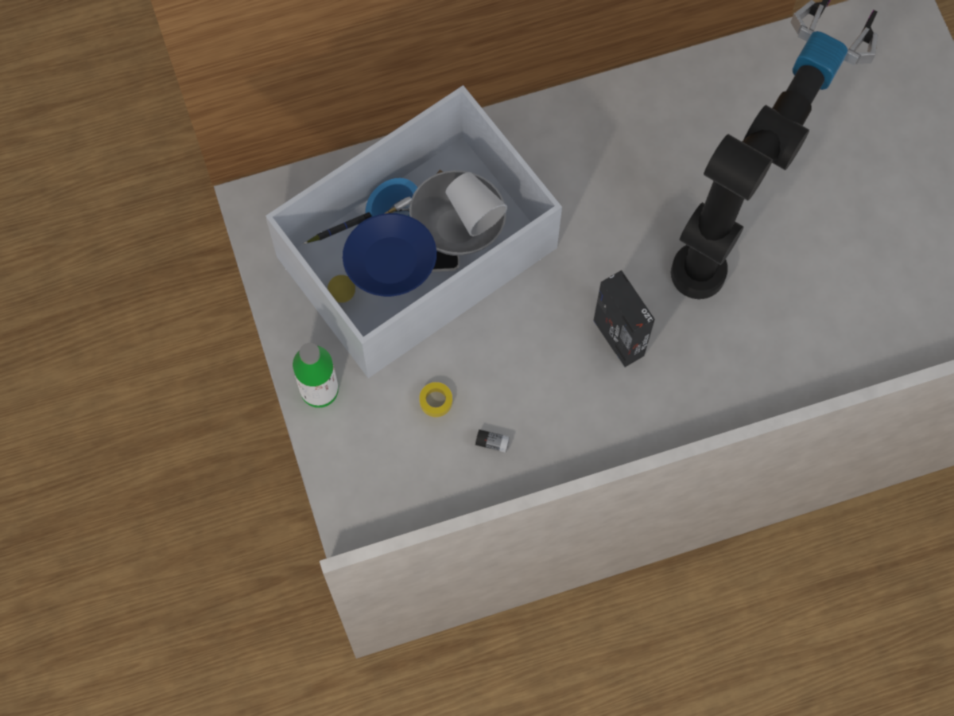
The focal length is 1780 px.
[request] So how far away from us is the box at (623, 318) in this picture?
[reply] Approximately 272 cm
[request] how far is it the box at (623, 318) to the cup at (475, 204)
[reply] Approximately 29 cm
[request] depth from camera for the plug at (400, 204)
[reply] Approximately 282 cm
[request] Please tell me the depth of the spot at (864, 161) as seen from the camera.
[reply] Approximately 298 cm
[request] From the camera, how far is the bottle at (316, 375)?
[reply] Approximately 271 cm
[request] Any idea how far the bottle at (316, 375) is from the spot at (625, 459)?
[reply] Approximately 51 cm
